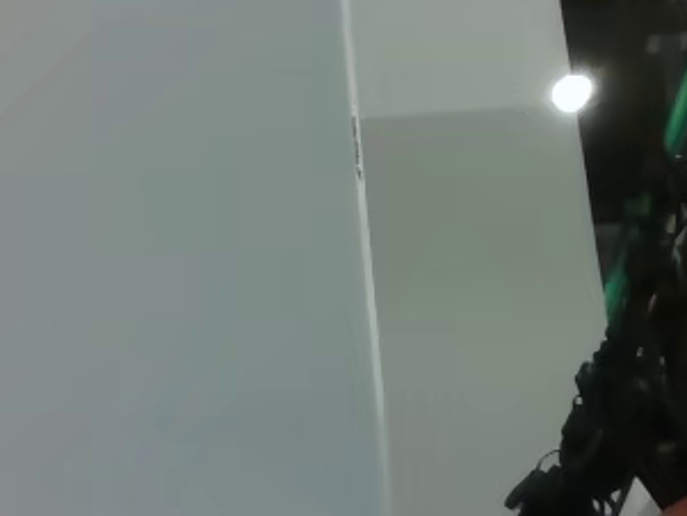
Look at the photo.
Let me know the depth of pixel [537, 336]. Tell me briefly.
Answer:
Depth: 2.01 m.
What is the depth value of pixel [441, 94]? Answer in a sentence.
Answer:
Its depth is about 2.19 m.
What's the camera depth reading for pixel [562, 60]? Tell me briefly.
Answer:
Roughly 2.20 m from the viewpoint.
How far from the camera would you say pixel [405, 464] is? Answer in a sentence.
Answer:
I'd say 1.94 m.
Does pixel [471, 316] fall at a range of less than 3 m from the camera? Yes or no?
Answer:
yes
